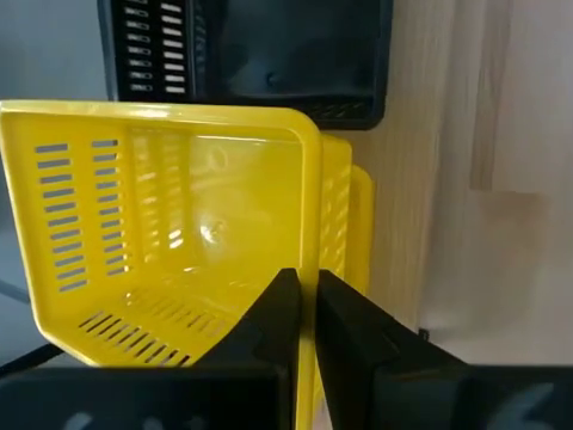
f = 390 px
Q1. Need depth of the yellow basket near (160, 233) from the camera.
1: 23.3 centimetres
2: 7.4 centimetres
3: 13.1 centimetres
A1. 1

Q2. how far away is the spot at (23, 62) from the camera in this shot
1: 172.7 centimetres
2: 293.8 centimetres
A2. 1

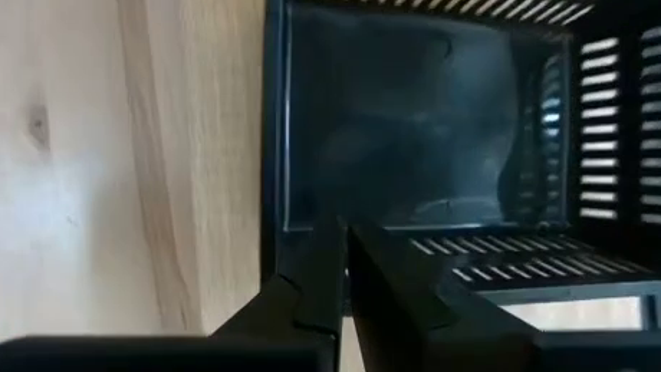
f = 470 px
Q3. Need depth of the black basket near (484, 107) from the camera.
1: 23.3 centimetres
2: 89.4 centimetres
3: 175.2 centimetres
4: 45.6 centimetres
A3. 1

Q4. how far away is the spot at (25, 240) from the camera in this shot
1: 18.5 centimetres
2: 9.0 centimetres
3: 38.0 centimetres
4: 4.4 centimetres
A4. 1

